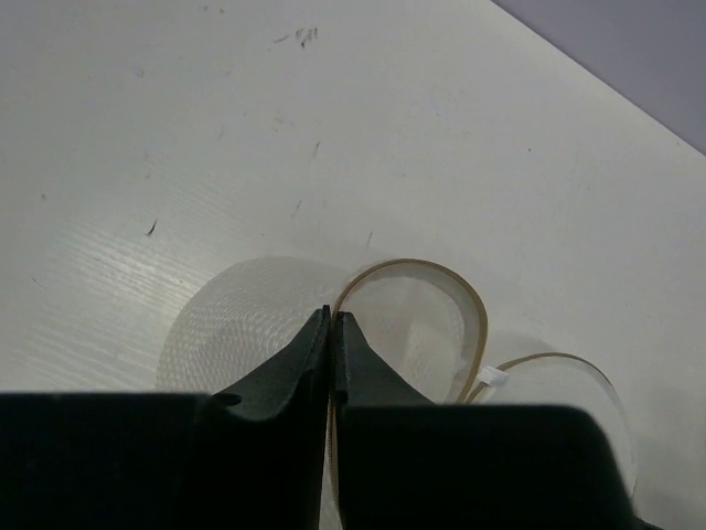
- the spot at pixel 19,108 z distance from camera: 29 cm
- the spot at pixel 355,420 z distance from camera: 3 cm
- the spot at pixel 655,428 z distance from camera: 42 cm
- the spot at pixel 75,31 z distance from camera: 32 cm
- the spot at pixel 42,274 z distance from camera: 28 cm
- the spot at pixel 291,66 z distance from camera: 37 cm
